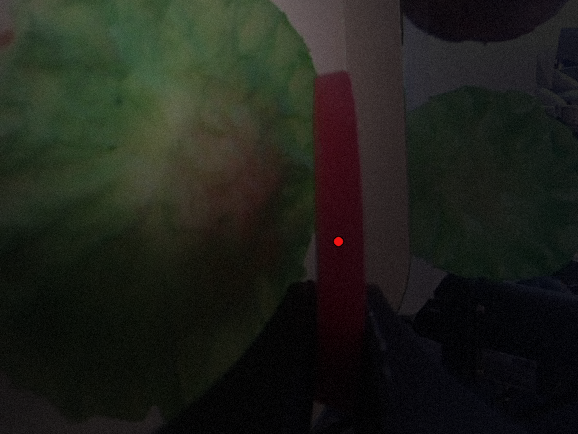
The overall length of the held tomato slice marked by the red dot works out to 7.1 cm.
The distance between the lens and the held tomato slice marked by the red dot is 9.5 cm.
